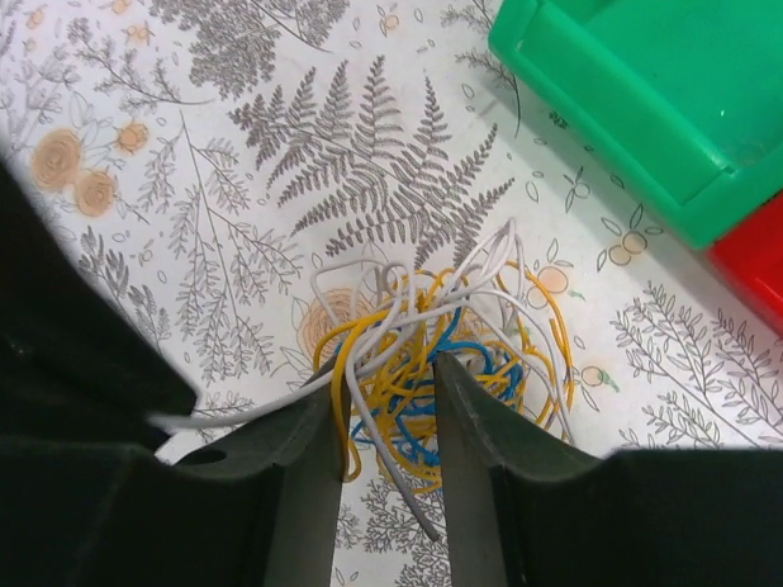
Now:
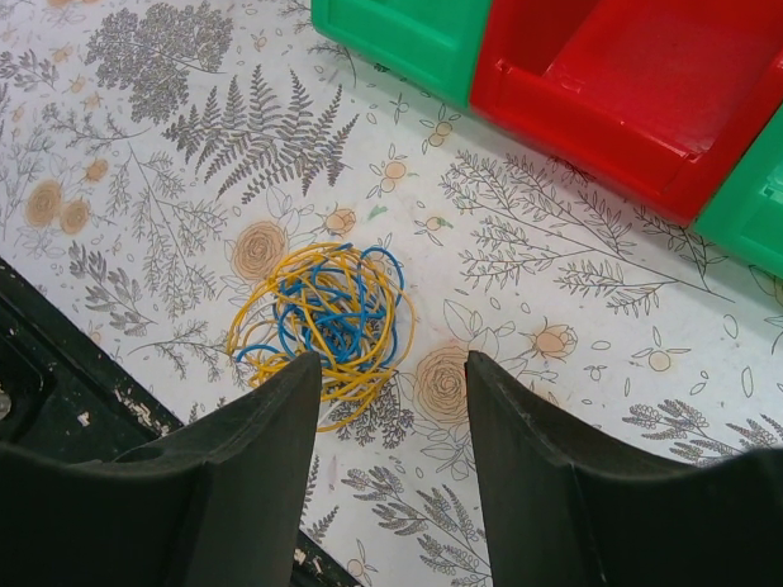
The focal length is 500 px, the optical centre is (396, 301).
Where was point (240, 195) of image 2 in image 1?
[324, 241]
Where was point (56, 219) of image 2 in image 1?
[69, 189]
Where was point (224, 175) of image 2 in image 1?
[308, 204]
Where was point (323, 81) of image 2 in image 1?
[471, 112]
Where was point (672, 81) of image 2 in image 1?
out of view
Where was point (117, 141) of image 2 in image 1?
[165, 104]
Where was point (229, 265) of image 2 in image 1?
[296, 335]
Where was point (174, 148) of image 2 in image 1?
[242, 141]
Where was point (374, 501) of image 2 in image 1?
out of view
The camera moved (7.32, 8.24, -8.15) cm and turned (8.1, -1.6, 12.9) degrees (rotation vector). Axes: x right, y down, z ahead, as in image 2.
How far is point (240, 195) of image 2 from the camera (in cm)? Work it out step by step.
Match in image 1: (324, 241)
Lens distortion: small
Corrected for the turn = (324, 241) rotated by (-8.1, 1.6, -12.9) degrees = (335, 327)
Disparity in y = 327 - 195 = 132 px
Pixels from centre = 327 - 301 = 26 px
Depth = (focal length * move down - pixels from centre * move ahead) / disparity = (500 * 8.24 - 26 * (-8.15)) / 132 = (4120 - (-211.9)) / 132 = 4331.9 / 132 = 32.8 cm
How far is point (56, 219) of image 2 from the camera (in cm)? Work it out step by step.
Match in image 1: (69, 189)
Lens distortion: small
Corrected for the turn = (69, 189) rotated by (-8.1, 1.6, -12.9) degrees = (84, 334)
Disparity in y = 334 - 219 = 115 px
Pixels from centre = 334 - 301 = 33 px
Depth = (focal length * move down - pixels from centre * move ahead) / disparity = (500 * 8.24 - 33 * (-8.15)) / 115 = (4120 - (-268.95)) / 115 = 4388.95 / 115 = 38.2 cm
